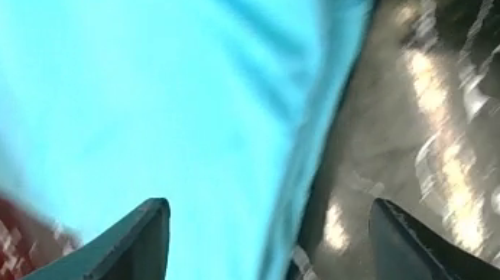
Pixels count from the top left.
Prompt: Is the closest approach of the TCP's axis to the blue cloth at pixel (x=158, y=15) within 0.021 m?
Response: Nope

Prompt: Along the gripper's axis, how far is the blue cloth ahead of the jaws?
Response: Approx. 0.088 m

